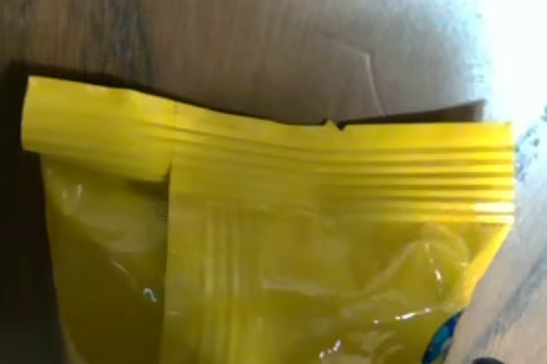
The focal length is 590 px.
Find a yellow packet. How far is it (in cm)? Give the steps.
Pixel: (334, 230)
Endpoints: (58, 288), (451, 327)
Span in pixels = √((451 − 58)² + (327 − 288)²) = 395 px
True span ≈ 5.1 cm
Distance = focal length × true span ÷ span in pixels = 590 × 5.1 ÷ 395 = 7.6 cm
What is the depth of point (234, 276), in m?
0.07
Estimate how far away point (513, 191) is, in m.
0.08
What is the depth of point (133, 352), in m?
0.07
